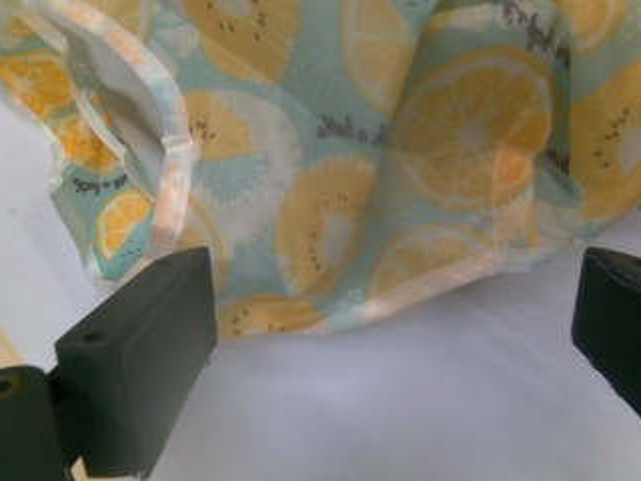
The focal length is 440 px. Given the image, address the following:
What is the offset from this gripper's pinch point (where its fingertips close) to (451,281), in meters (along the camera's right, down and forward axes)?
(0.022, 0.006, 0.020)

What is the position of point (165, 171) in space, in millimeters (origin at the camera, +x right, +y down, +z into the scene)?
(-43, -19, 126)

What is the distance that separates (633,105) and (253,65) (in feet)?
0.343

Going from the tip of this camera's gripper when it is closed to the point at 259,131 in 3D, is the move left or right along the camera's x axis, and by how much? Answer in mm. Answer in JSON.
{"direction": "left", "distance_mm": 35}

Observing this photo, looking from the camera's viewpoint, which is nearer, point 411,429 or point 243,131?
point 243,131

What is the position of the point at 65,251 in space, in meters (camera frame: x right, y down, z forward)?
(-0.114, 0.005, 0.205)

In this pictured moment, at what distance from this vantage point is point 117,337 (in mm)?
64

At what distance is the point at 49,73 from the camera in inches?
8.86

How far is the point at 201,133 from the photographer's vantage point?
12.7cm

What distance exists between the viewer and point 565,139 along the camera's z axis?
130 mm

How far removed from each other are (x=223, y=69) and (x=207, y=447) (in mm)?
137

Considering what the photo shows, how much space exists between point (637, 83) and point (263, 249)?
0.111m

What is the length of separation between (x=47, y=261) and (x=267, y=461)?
13.3 cm

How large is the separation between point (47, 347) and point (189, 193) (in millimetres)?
122

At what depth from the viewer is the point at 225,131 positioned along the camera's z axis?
12.7 cm

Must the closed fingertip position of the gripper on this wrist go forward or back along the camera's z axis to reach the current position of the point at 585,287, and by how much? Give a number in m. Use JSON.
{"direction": "back", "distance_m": 0.027}

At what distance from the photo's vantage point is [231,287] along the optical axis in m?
0.134

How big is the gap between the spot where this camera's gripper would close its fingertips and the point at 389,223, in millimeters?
25

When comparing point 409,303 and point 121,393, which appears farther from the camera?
point 409,303

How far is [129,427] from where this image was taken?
0.066 m

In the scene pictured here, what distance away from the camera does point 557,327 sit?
0.152m

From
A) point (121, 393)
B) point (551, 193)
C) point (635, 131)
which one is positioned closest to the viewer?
point (121, 393)

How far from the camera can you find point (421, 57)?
0.363 feet

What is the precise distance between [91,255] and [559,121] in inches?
7.62

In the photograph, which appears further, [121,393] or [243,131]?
[243,131]

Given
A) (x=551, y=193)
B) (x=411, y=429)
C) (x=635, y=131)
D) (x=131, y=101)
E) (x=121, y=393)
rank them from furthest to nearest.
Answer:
(x=131, y=101) > (x=411, y=429) > (x=551, y=193) > (x=635, y=131) > (x=121, y=393)

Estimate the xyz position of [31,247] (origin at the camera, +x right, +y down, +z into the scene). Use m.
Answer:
(-0.131, 0.003, 0.209)
